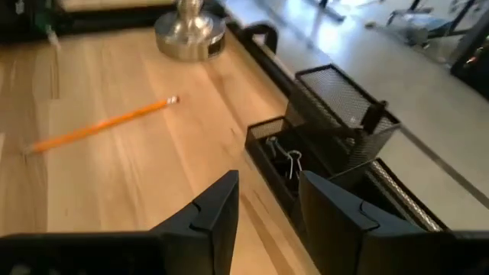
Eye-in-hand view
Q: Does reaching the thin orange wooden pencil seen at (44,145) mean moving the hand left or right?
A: Hmm, left.
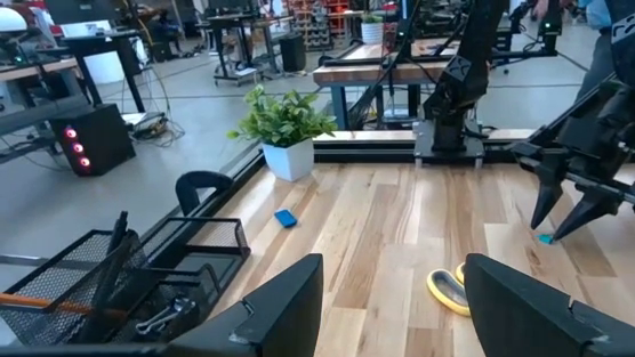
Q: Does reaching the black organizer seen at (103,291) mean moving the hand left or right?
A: Hmm, left.
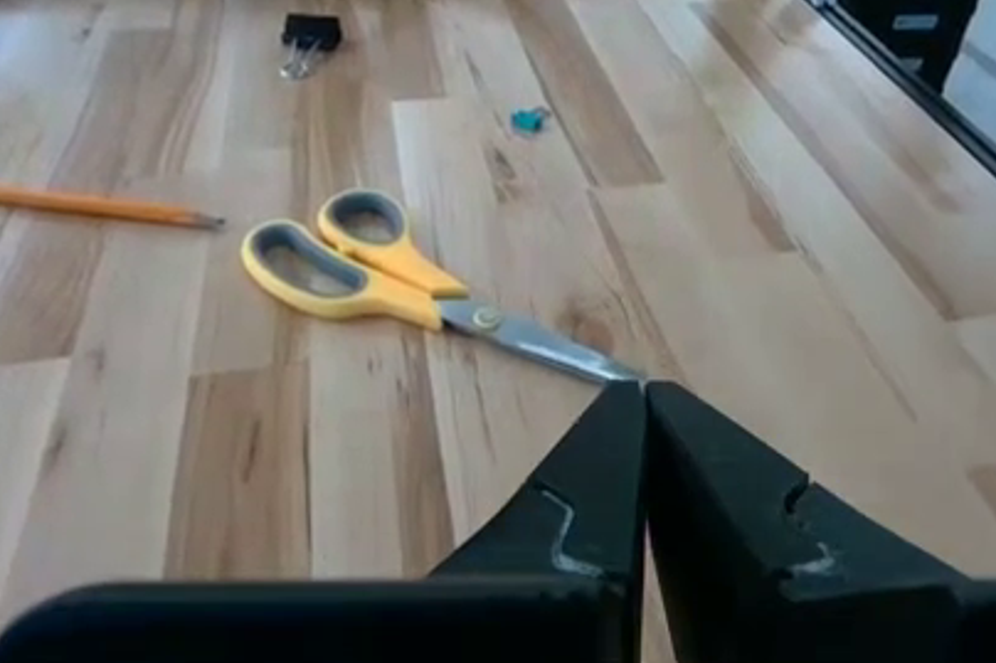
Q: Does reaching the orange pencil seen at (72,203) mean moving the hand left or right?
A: Hmm, left.
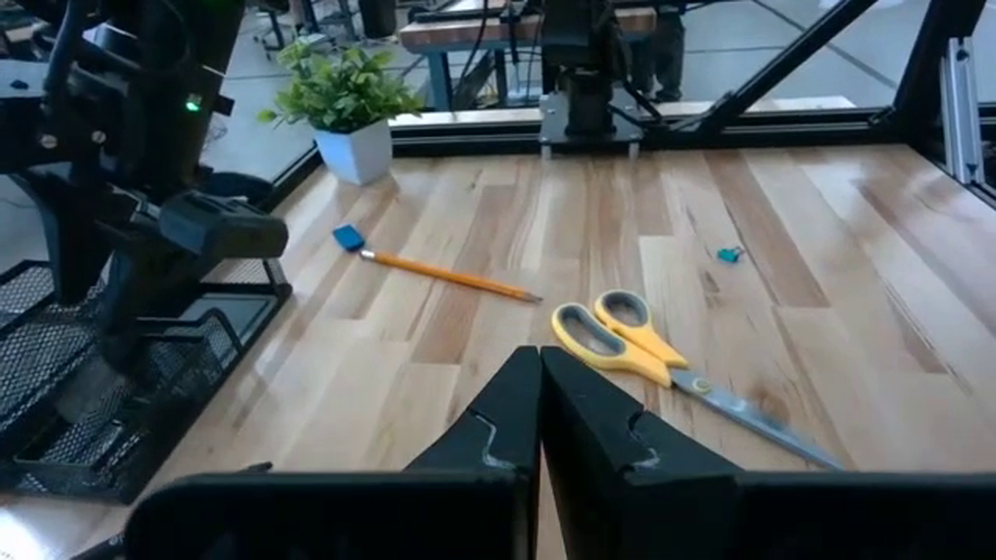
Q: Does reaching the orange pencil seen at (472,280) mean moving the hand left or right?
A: Hmm, left.
